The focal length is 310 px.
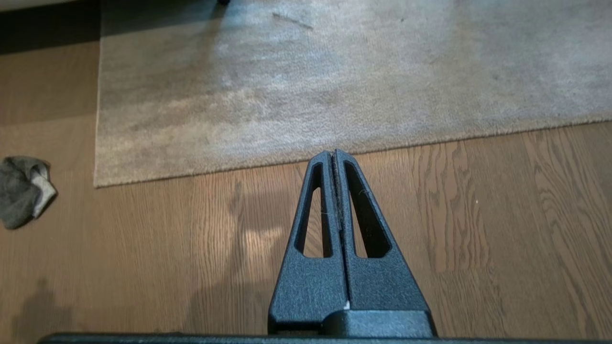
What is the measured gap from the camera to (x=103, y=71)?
31.08 inches

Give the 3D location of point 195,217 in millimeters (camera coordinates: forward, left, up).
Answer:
(697, 250, -95)

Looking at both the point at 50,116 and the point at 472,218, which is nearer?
the point at 472,218

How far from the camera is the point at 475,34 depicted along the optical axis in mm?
729

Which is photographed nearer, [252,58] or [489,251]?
[489,251]

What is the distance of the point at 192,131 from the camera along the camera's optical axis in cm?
73.2

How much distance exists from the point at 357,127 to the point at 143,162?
50.7 centimetres

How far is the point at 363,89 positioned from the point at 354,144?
13.6cm

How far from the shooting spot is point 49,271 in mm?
699

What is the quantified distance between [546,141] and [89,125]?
3.529 ft

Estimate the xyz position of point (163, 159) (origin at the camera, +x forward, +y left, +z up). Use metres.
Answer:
(0.723, 0.335, 0.038)

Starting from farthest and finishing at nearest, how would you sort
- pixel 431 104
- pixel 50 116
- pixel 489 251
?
1. pixel 50 116
2. pixel 431 104
3. pixel 489 251

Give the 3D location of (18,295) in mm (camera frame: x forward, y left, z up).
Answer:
(693, 645, -266)

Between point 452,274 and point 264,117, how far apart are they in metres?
0.528

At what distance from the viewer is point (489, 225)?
638mm

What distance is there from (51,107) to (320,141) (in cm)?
69.7

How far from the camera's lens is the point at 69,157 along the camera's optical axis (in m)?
0.754

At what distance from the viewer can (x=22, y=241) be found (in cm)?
71.9

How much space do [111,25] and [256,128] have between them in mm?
503

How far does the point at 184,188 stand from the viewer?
0.713 meters

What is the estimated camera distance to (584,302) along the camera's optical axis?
60.0 centimetres

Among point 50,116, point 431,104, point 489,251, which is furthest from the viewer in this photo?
point 50,116

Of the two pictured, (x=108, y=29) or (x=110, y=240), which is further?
(x=108, y=29)
